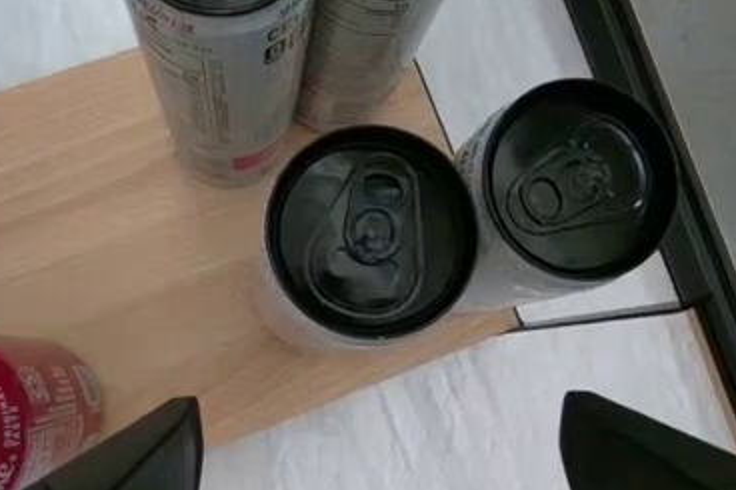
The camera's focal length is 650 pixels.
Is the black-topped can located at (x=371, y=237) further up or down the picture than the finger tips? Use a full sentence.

The black-topped can located at (x=371, y=237) is further up in the picture.

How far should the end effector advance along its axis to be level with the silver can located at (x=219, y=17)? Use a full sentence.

The gripper's remaining advance to be level with the silver can located at (x=219, y=17) is 9.0 cm.

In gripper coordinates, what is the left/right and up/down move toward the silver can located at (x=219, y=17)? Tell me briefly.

Shift 3.7 cm to the left and 7.2 cm up.

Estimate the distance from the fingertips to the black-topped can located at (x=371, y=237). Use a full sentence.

The straight-line distance between the gripper tips and the black-topped can located at (x=371, y=237) is 6.4 cm.

